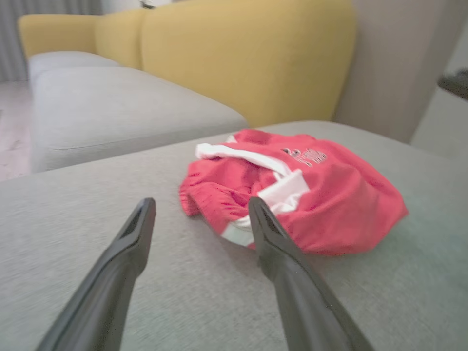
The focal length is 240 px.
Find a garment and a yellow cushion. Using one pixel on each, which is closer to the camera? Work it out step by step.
Garment: at (335, 204), depth ≈ 15.0 cm
Yellow cushion: at (257, 52), depth ≈ 69.0 cm
Compare the depths: 15.0 < 69.0
Closer to the camera: garment
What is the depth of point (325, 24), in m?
0.603
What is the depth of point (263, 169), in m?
0.214
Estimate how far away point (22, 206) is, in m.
0.234
